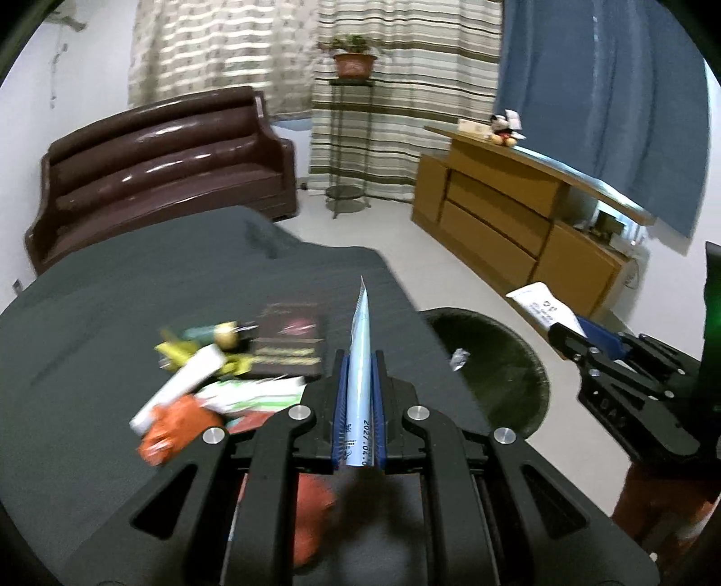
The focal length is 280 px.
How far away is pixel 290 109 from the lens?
180.1 centimetres

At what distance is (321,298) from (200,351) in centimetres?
13.1

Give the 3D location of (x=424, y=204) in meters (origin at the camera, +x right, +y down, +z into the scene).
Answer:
(0.390, -0.542, 1.631)

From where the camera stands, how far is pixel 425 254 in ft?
4.959

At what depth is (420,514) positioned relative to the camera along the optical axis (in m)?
0.126

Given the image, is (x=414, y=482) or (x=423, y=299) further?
(x=423, y=299)

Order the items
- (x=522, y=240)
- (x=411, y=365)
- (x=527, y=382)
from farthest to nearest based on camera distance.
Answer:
(x=522, y=240) → (x=527, y=382) → (x=411, y=365)

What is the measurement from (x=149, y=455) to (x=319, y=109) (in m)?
2.277

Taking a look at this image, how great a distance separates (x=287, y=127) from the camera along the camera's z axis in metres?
1.901

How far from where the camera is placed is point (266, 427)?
0.069 meters

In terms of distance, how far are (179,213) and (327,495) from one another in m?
1.624

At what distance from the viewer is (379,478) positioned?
5.73 inches

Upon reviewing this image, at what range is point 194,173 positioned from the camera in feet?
5.017

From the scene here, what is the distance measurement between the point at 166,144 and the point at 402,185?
1807 mm

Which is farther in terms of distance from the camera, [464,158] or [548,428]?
[464,158]

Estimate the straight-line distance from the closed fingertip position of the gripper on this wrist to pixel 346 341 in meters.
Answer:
0.106

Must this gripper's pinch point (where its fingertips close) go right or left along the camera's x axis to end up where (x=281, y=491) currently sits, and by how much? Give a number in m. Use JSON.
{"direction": "left", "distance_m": 0.018}

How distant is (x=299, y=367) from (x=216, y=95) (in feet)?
7.116

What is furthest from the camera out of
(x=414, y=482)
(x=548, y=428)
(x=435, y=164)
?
(x=435, y=164)

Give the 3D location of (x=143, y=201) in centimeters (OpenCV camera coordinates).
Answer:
(-130.0, -54.3, 121.8)

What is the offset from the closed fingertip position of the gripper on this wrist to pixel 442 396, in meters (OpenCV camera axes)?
(0.062, 0.044, 0.065)

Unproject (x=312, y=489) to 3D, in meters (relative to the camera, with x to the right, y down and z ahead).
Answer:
(-0.025, 0.102, 0.116)

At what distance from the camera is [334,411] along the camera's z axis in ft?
0.270

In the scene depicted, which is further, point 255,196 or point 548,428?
point 255,196

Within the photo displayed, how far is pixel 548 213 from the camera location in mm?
847

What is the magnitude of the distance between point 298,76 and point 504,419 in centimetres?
237.4

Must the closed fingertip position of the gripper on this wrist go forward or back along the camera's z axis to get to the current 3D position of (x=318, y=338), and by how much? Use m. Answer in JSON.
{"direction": "forward", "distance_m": 0.081}
